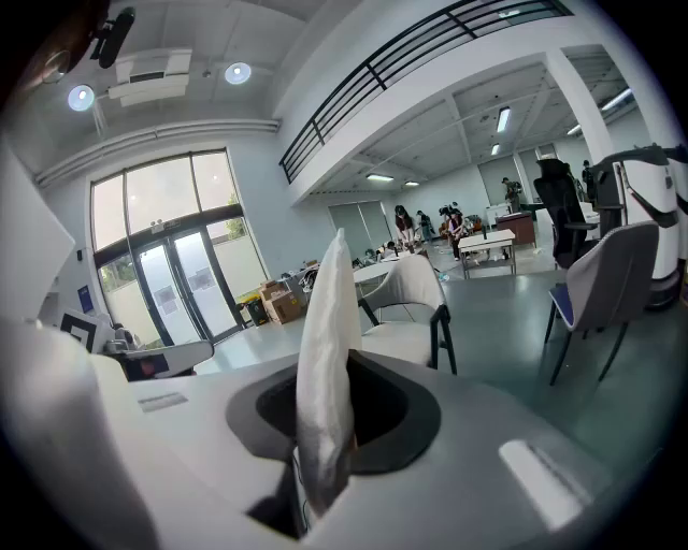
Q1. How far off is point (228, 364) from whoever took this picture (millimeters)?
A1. It's 1853 millimeters away.

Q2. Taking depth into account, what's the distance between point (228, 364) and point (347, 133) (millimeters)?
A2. Roughly 3892 millimeters.

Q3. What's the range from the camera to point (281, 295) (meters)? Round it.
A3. That's 2.83 meters.

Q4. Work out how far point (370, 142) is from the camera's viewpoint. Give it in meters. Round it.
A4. Looks like 2.10 meters.

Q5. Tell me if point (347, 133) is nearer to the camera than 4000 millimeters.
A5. yes

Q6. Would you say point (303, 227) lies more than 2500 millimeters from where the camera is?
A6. yes

